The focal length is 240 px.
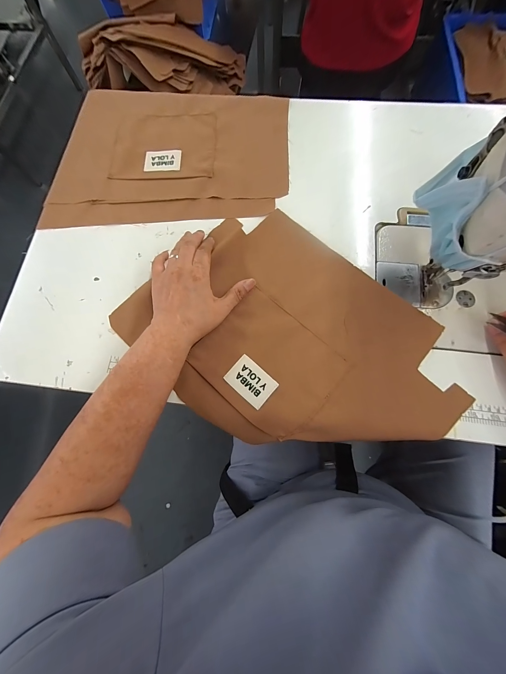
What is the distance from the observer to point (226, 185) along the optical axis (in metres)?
0.373

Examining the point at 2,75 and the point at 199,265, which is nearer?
the point at 199,265

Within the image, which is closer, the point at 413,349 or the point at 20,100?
the point at 413,349

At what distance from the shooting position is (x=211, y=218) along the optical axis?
36.7 cm

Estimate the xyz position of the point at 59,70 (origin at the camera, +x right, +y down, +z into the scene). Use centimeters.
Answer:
(-115.5, -159.2, 143.4)

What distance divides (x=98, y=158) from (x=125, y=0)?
0.818m

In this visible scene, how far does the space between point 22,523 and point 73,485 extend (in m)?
0.044

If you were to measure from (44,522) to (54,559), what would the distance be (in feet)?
0.102

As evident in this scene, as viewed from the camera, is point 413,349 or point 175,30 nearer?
point 413,349

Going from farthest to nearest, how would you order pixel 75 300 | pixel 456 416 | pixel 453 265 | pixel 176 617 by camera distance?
pixel 75 300 > pixel 456 416 > pixel 453 265 > pixel 176 617

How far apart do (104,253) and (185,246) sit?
0.140 meters

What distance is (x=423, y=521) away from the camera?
0.782 feet

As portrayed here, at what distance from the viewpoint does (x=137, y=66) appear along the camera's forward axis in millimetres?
682

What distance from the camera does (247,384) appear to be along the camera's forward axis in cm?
30.0

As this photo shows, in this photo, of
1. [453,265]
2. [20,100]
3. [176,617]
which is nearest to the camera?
[176,617]

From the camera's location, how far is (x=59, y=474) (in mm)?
223

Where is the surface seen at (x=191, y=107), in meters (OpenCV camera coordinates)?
(-0.105, -0.391, 0.410)

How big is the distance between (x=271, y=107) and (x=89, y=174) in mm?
322

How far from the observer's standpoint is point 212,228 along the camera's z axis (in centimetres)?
36.2

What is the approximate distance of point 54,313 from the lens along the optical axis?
13.32 inches

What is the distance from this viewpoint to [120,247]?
359mm

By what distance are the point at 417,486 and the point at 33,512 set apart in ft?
1.813

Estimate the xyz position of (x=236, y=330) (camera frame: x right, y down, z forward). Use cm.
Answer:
(-2.2, -0.9, 31.8)
